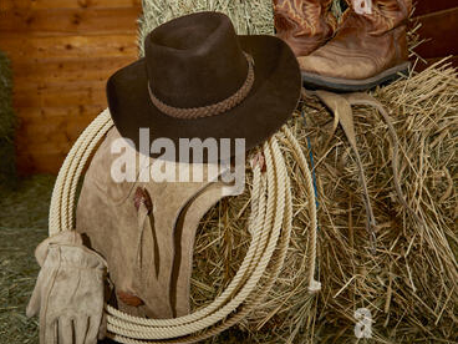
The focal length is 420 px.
(1) what is distance of the brown felt cowboy hat to the camera
I need it in cm. Digits only.
Solution: 69.6
(2) Measure how far the glove cuff at (70, 254) and the coiled lasso rope at (252, 264) are from each other. I need it in cm. Digits only.
Solution: 32.4
(3) How long would a straight line from the hat crown at (194, 60) to the hat brim at (227, 124) be? I need it in cm. Digits only.
Solution: 11.8
(4) Please report the distance between the lens and the hat brim. I need it in cm. Digits only.
Solution: 71.1
(5) The spot at (332, 315) is how far from the tan leather glove at (69, 294)? I need it in cm. Digits only.
Solution: 54.1
